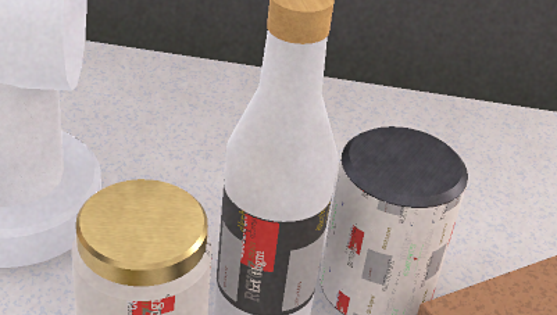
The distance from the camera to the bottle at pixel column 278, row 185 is 0.430 metres.
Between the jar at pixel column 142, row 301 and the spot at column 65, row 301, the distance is 0.155 metres.
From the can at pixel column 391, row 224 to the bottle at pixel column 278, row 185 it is 0.090 metres.
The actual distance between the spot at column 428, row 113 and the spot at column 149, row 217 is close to 0.388 metres.
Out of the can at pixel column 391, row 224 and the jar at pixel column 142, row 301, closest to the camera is the jar.
